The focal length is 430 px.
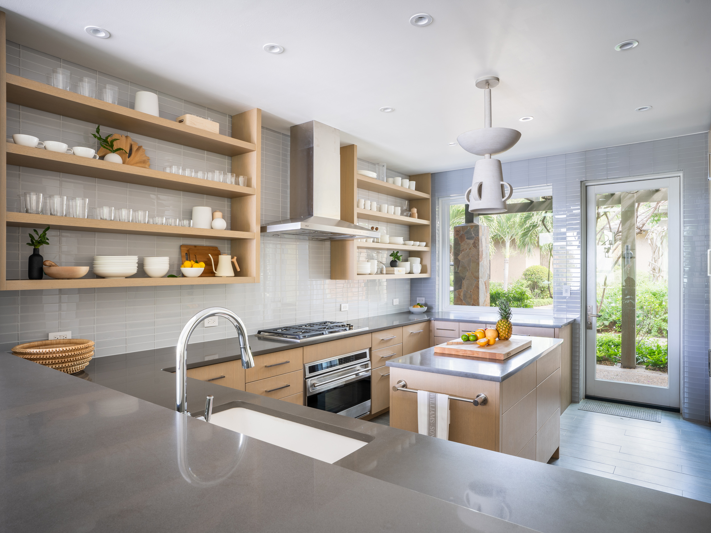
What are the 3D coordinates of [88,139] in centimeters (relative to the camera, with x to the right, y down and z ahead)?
(-159, -76, 257)

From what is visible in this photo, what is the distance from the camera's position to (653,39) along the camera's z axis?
2342 mm

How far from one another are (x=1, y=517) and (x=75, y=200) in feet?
6.98

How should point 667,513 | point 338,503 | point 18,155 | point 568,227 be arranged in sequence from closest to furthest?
point 338,503, point 667,513, point 18,155, point 568,227

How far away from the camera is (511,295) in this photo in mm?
5137

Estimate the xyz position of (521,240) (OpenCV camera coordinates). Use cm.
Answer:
(193, -30, 507)

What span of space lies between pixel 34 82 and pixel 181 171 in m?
0.86

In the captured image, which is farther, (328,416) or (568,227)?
(568,227)

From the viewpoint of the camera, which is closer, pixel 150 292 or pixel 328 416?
pixel 328 416

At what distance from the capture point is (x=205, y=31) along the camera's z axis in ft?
7.31

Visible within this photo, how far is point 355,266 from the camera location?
13.7 ft

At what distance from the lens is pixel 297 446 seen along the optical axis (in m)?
1.43

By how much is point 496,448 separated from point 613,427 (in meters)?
2.28

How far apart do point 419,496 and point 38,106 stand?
2.75m

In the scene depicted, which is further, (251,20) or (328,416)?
(251,20)

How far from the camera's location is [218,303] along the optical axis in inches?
128

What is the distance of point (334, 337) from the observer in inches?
135

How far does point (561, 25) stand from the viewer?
2197 mm

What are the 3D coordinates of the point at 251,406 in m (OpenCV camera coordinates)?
(-0.38, 0.51, 1.57)

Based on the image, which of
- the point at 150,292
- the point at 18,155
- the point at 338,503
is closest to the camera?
the point at 338,503

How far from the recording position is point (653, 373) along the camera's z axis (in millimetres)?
4275

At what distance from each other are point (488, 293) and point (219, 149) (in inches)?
141

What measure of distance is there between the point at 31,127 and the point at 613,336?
5126 millimetres
